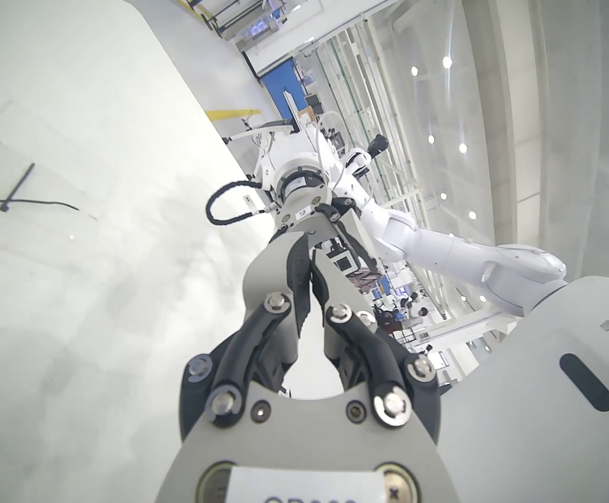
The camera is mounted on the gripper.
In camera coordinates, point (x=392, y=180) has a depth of 5995 millimetres.
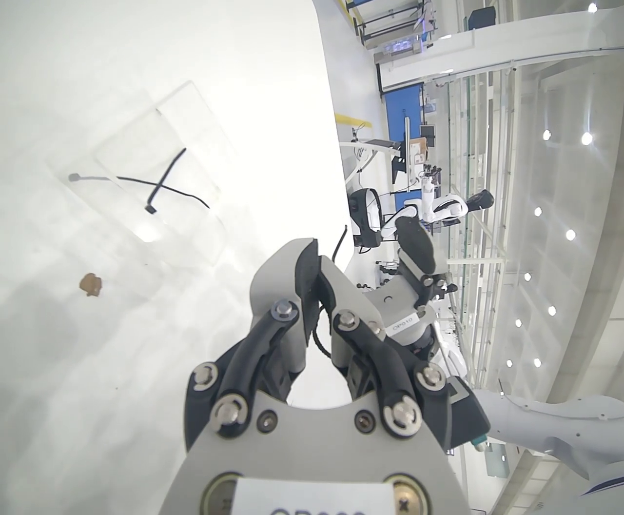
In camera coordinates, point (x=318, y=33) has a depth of 477 millimetres.
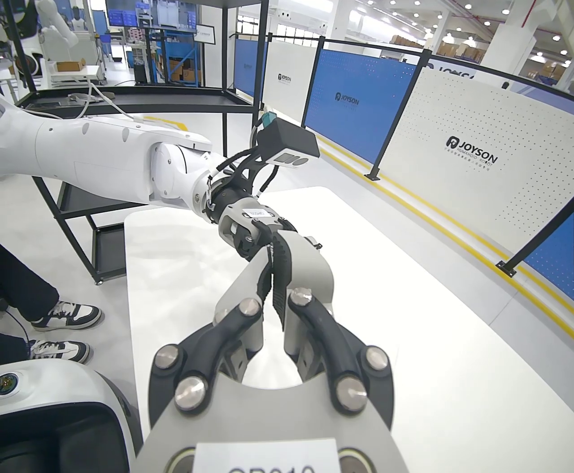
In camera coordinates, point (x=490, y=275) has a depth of 1478 millimetres.
